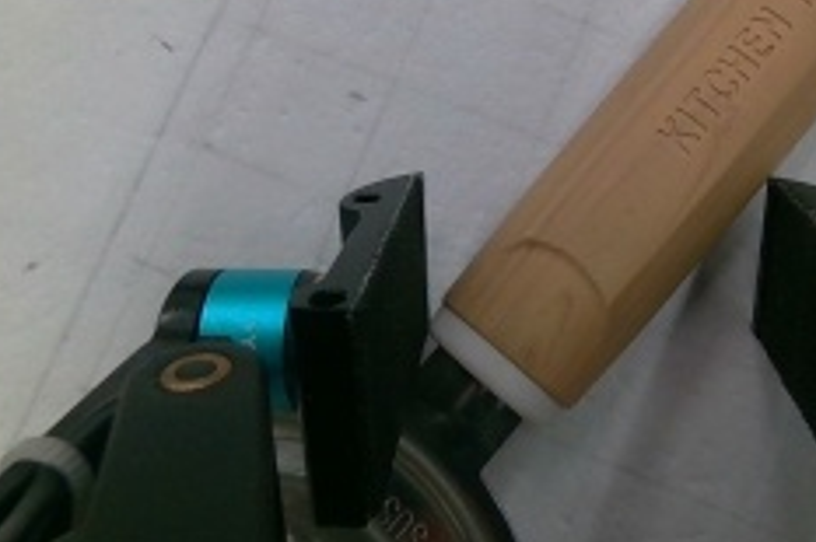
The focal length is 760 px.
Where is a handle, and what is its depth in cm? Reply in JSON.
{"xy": [621, 215], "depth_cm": 9.2}
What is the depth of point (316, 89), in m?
0.115
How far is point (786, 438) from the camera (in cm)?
10.4
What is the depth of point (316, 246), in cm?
11.1
